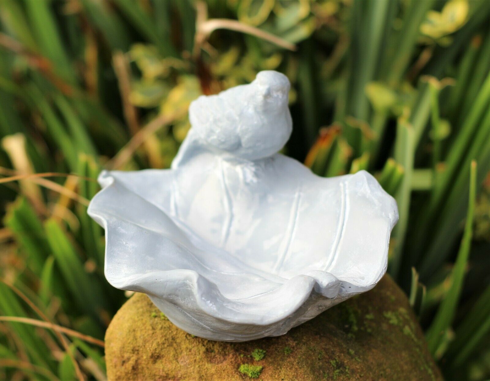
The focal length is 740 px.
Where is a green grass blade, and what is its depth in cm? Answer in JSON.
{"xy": [457, 276], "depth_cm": 46.8}
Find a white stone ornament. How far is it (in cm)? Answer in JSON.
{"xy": [243, 223], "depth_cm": 41.2}
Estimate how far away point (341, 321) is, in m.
0.415
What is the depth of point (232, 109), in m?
0.406
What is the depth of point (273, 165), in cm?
42.6
